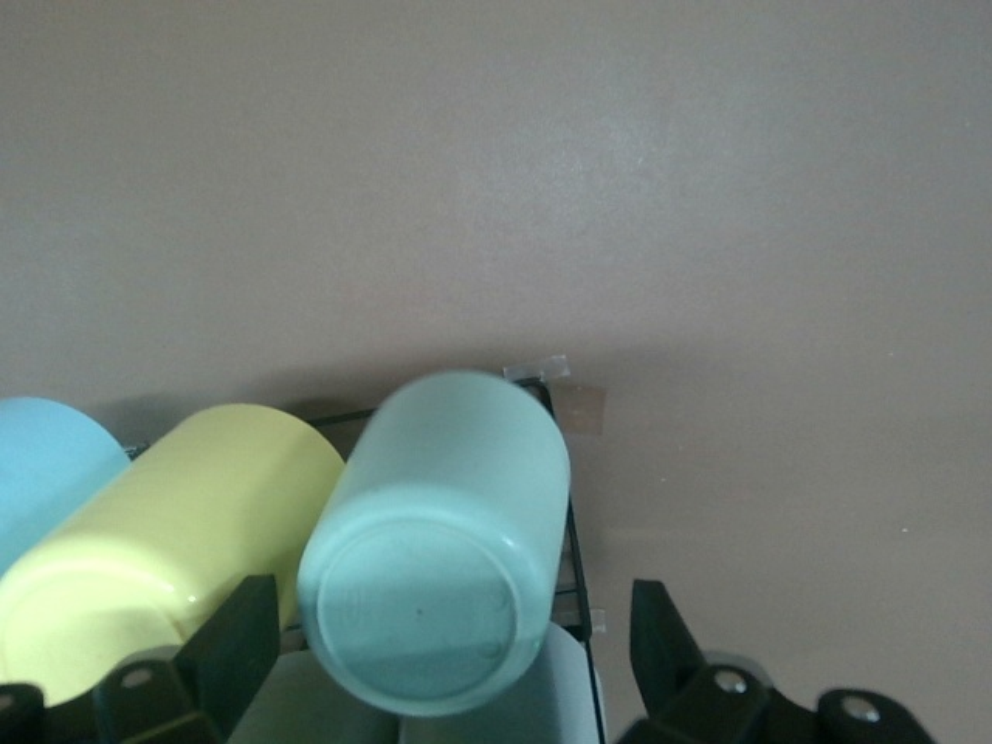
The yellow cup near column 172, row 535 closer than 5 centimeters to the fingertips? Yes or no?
no
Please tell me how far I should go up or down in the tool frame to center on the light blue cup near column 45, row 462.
3.0 centimeters up
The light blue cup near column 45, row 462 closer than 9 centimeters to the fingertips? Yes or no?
no
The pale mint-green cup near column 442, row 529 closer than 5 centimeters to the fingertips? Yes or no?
yes
